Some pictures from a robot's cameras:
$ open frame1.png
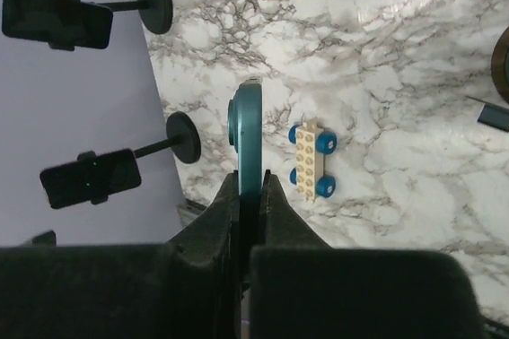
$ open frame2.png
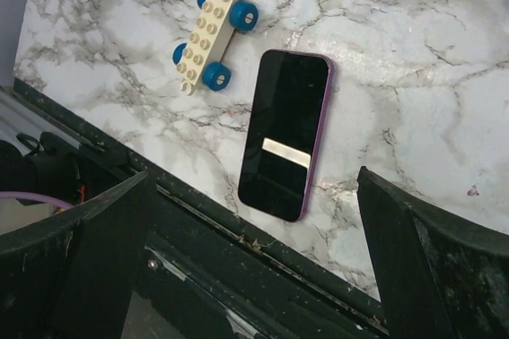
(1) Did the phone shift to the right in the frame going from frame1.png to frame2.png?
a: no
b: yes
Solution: b
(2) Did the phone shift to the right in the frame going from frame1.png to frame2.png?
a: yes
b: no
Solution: a
